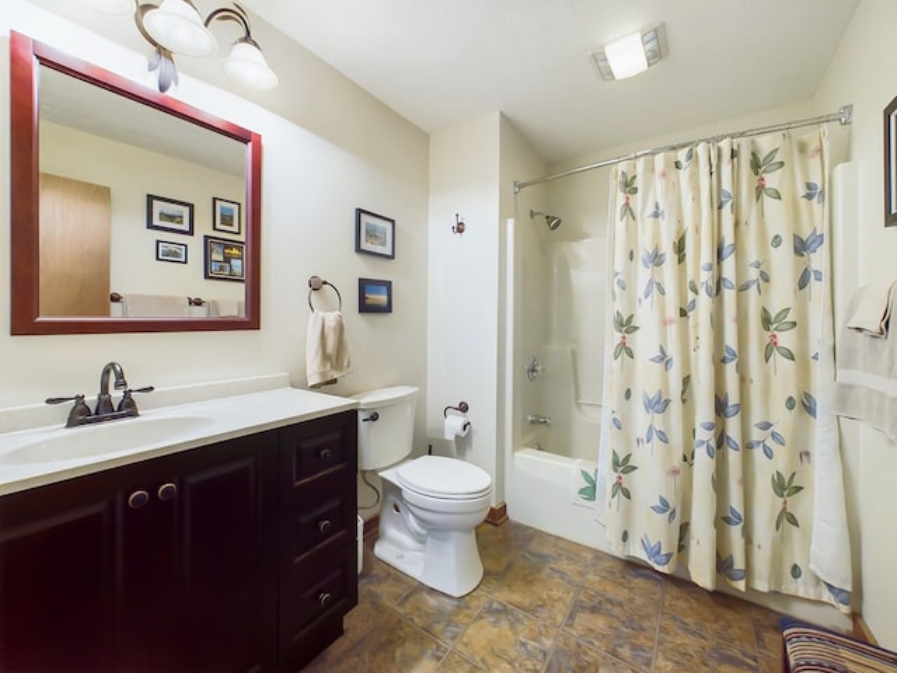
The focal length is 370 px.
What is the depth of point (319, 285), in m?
1.714
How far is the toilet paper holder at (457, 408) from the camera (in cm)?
223.8
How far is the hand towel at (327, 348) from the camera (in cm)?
164.2
